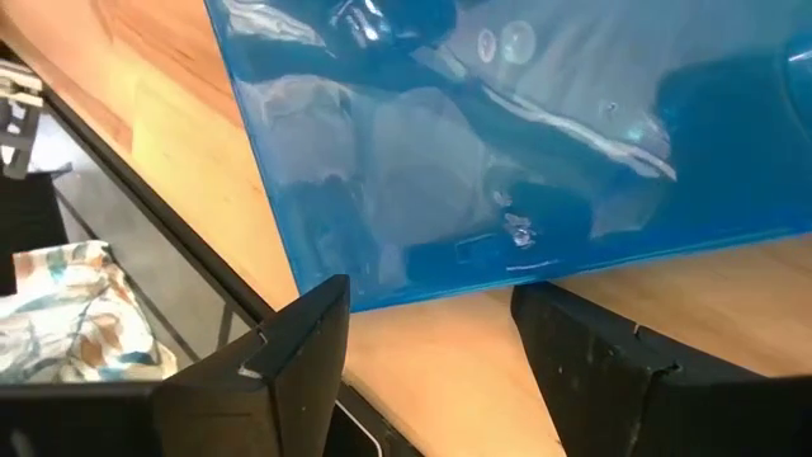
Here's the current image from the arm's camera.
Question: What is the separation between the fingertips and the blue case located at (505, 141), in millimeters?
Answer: 44mm.

